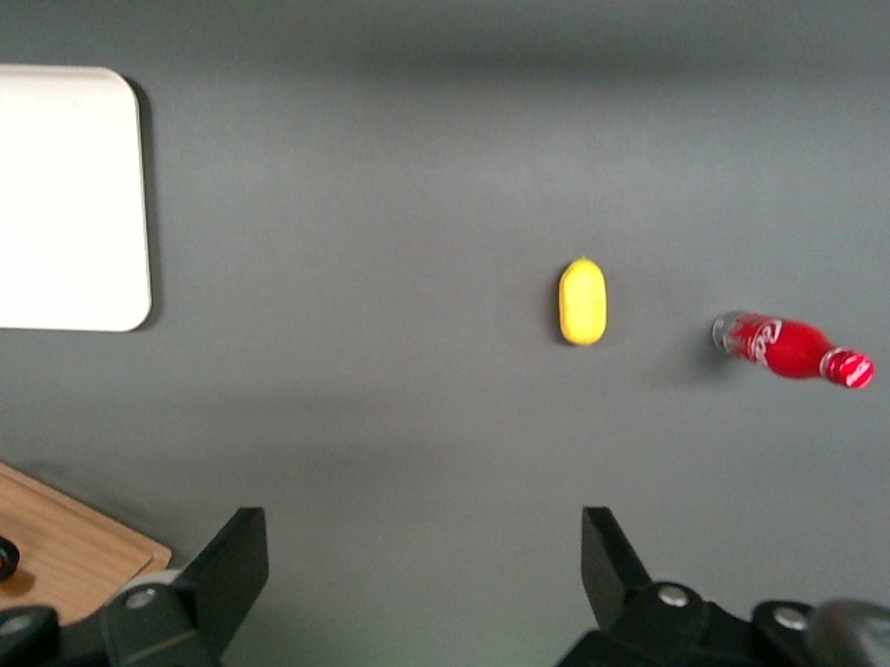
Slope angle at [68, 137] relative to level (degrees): 0°
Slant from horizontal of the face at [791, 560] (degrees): 0°
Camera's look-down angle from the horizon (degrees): 80°
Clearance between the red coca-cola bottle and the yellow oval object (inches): 4.9 inches
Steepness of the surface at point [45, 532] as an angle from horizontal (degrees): 83°
